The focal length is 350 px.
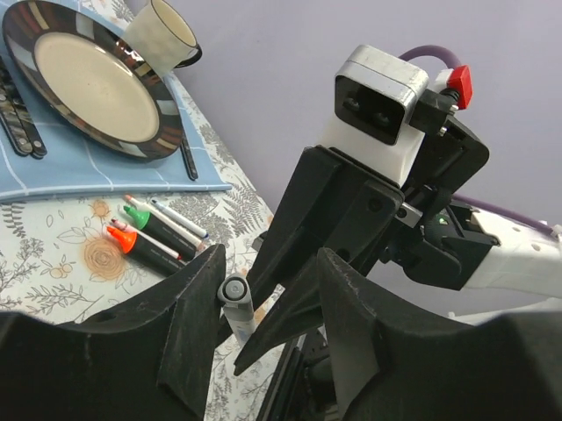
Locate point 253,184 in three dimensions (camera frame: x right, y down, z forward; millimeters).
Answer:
(-43, -60, 708)

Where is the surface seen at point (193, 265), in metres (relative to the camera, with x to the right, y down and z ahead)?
(-0.027, 0.018, 0.118)

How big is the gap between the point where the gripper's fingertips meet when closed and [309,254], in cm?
6.5

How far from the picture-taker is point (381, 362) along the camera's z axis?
64 millimetres

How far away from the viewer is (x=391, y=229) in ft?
0.669

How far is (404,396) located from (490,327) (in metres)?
0.029

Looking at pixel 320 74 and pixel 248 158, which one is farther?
pixel 248 158

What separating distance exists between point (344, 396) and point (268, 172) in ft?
2.015

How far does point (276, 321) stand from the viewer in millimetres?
176

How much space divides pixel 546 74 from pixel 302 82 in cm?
37.1

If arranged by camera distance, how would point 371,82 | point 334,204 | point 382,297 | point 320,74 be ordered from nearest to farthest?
point 382,297
point 371,82
point 334,204
point 320,74

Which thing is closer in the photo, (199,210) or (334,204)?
(334,204)

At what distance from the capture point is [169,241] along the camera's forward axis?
0.387 metres

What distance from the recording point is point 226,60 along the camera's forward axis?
650 mm

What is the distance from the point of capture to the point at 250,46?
0.631 metres

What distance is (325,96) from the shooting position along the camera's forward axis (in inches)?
24.53

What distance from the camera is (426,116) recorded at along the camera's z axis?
0.171 m

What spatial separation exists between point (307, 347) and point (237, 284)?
0.423 metres

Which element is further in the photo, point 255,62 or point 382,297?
point 255,62

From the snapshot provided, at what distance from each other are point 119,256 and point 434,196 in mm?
289

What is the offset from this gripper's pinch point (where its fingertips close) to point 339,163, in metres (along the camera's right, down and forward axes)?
(0.038, -0.046, 0.044)

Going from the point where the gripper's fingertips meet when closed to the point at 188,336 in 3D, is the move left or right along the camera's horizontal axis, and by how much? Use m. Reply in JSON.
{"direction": "left", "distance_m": 0.021}

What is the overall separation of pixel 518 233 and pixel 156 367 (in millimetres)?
335

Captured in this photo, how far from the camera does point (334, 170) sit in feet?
0.624

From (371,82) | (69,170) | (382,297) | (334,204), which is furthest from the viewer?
(69,170)

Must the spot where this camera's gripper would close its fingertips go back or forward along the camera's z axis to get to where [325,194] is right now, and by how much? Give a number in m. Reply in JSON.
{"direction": "forward", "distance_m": 0.048}

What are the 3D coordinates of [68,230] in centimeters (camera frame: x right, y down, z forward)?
(-18.5, 1.5, 30.8)
